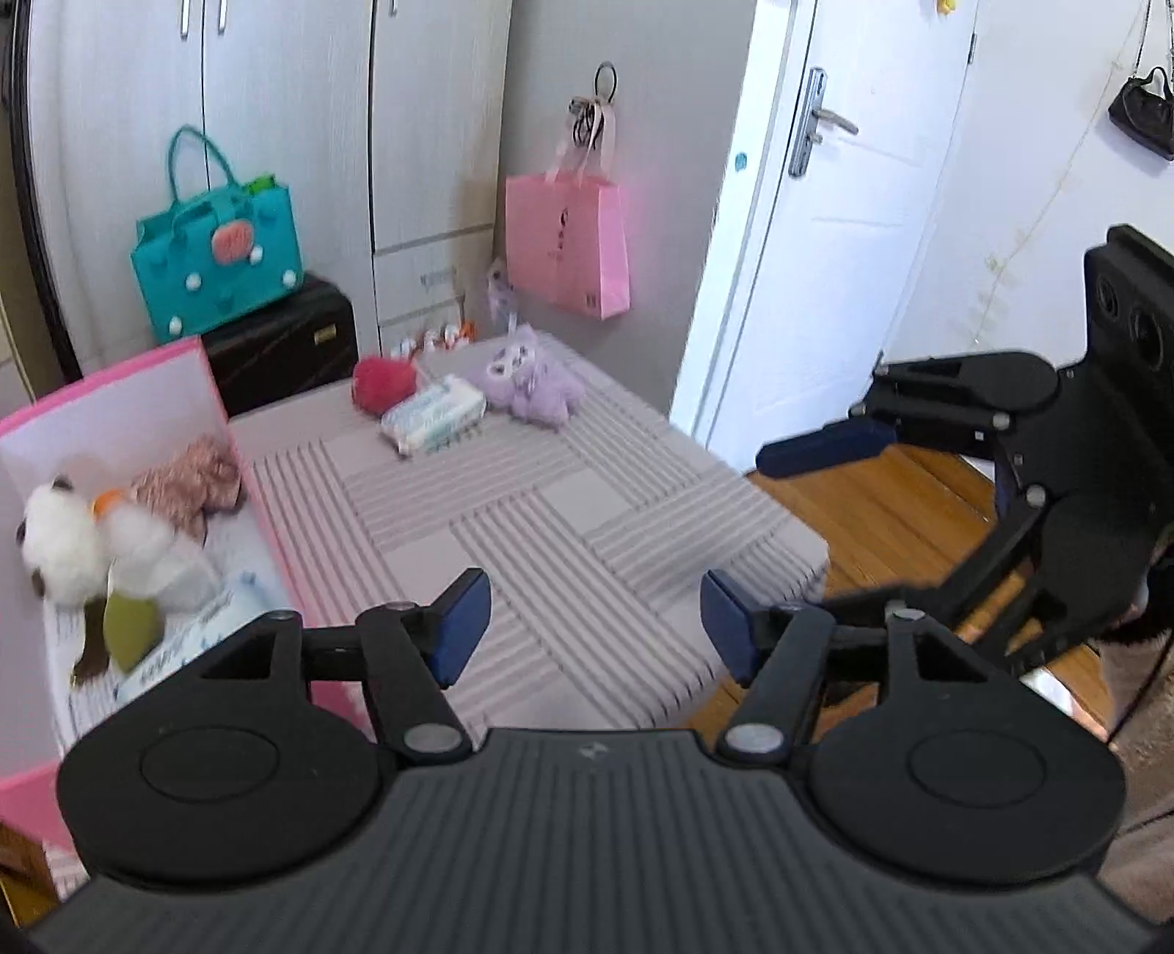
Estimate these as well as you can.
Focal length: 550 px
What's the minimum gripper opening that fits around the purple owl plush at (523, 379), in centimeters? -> roughly 6.4 centimeters
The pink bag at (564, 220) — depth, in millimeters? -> roughly 1014 millimeters
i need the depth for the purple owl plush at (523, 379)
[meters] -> roughly 0.463 meters
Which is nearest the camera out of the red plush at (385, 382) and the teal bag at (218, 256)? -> the red plush
